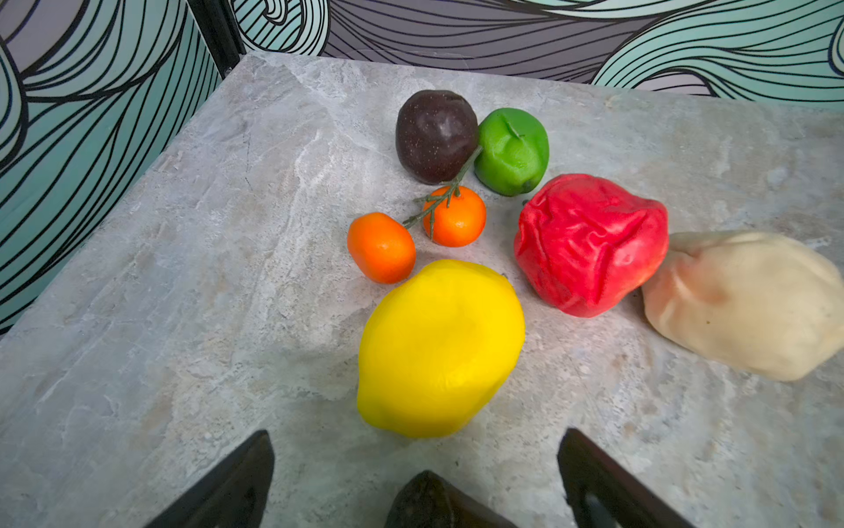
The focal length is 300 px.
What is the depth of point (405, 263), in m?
0.166
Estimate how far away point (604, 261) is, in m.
0.141
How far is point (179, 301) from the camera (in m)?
0.179
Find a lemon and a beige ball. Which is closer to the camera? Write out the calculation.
Lemon: pixel (443, 332), depth ≈ 11.4 cm
Beige ball: pixel (743, 294), depth ≈ 13.4 cm
Compare the depths: 11.4 < 13.4
Closer to the camera: lemon
